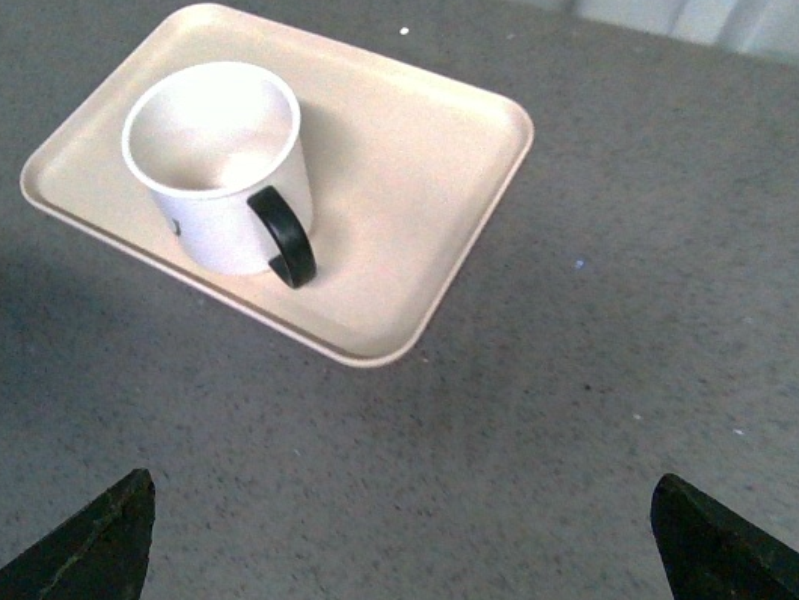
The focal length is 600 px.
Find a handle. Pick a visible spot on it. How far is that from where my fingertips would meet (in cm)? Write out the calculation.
Where the fingertips would meet: pixel (401, 490), depth: about 10.0 cm
Handle: pixel (296, 266), depth: about 31.5 cm
Ahead = object depth - fingertip depth = 31.5 - 10.0 = 21.5 cm
Right of the fingertips: about -3.9 cm
Down from the fingertips: about -6.9 cm
Straight-line distance = sqrt(ahead^2 + right^2 + down^2) = sqrt(21.5^2 + (-3.9)^2 + (-6.9)^2) = 22.9 cm
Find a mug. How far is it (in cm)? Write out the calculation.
Location: (211, 136)
Opposite edges: (202, 63), (229, 273)
Span in the image = sqrt((229 - 202)^2 + (273 - 63)^2) = 212 px
Physical span: about 11.7 cm
Depth = focal length * physical span / span in the image = 600 * 11.7 / 212 = 33.1 cm
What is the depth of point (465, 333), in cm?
34.2
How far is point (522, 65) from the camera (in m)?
0.425
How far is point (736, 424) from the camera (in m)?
0.306
